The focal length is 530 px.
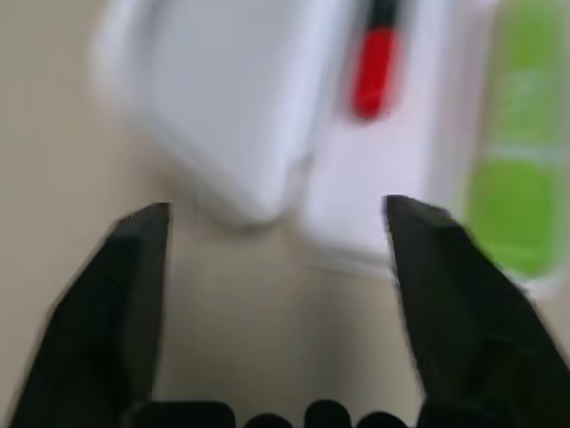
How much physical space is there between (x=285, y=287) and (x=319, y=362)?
0.089ft

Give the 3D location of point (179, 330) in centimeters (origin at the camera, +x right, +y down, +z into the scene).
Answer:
(-3.6, 4.0, 18.0)

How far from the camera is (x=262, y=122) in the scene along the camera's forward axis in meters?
0.185

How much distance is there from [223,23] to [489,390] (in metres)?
0.128

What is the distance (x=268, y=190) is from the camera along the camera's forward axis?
18.6 centimetres

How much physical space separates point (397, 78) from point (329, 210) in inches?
2.45

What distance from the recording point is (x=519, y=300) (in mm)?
91

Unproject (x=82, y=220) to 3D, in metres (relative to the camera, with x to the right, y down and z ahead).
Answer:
(-0.077, 0.003, 0.194)

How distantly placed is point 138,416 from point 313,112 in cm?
15.5

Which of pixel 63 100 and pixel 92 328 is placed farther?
pixel 63 100

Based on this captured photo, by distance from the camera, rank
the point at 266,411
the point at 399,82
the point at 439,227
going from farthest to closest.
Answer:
the point at 399,82 → the point at 266,411 → the point at 439,227

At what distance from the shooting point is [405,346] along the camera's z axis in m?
0.176

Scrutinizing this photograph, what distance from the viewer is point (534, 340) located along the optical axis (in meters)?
0.084

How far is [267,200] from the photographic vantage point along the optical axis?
18.4 centimetres

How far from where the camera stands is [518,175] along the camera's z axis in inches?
7.22

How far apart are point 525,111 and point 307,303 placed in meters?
0.103

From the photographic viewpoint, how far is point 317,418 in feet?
0.221

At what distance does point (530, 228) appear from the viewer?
0.576ft

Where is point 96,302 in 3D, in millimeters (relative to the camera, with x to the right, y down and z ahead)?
(-31, 15, 85)

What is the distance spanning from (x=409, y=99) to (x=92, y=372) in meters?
0.165

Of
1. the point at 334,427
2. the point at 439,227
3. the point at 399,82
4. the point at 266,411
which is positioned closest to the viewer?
the point at 334,427
